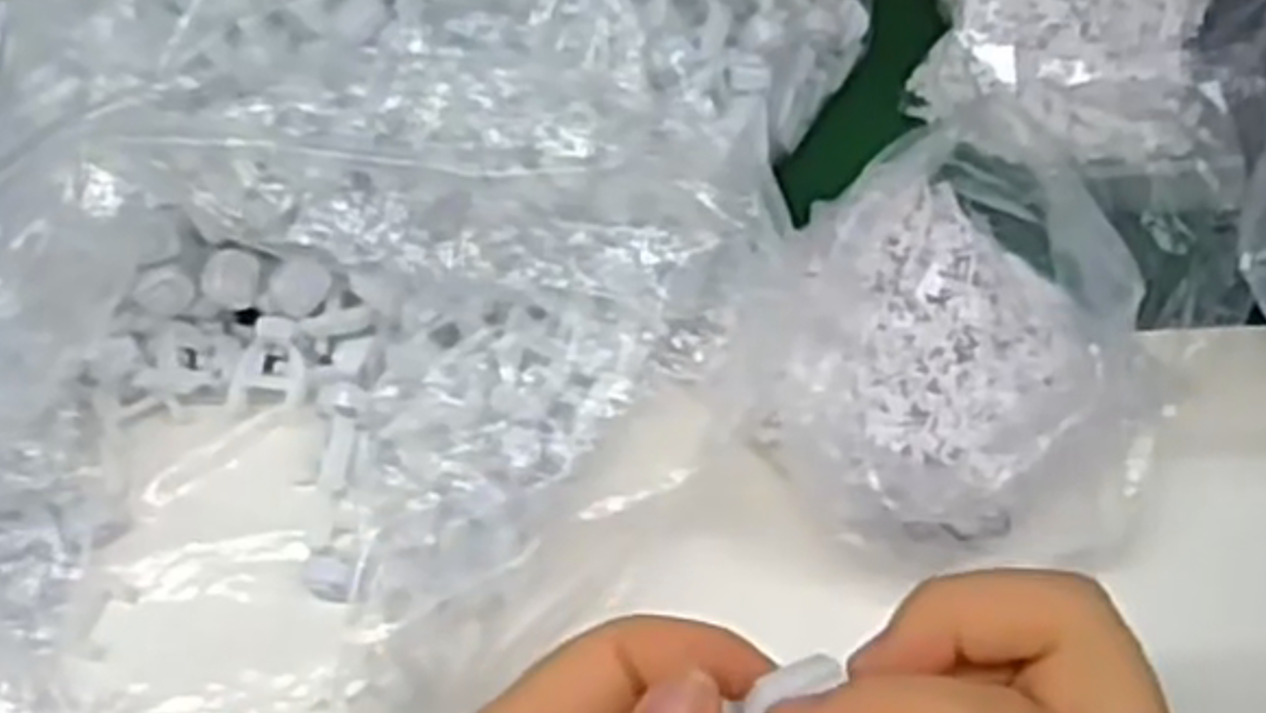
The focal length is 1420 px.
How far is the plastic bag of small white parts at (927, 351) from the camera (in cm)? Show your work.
Edges: (936, 131), (936, 571)
Real size ≈ 11.8 cm
Size in the image = 571 - 131 = 440 px
Depth = focal length · real size / size in the image = 1420 · 11.8 / 440 = 38.1 cm
